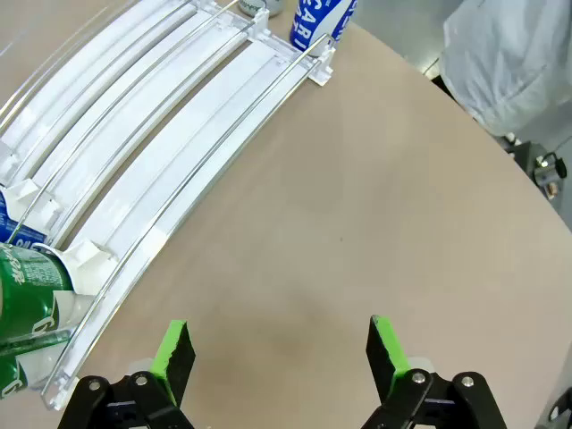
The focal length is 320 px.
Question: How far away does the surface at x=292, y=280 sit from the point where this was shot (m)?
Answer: The depth is 0.256m.

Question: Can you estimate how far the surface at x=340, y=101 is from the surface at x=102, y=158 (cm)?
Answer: ~22.5cm

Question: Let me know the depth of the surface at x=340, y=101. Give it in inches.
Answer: 11.7in or so.

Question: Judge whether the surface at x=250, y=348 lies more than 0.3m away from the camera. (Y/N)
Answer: N

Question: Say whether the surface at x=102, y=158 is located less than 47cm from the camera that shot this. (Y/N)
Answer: Y

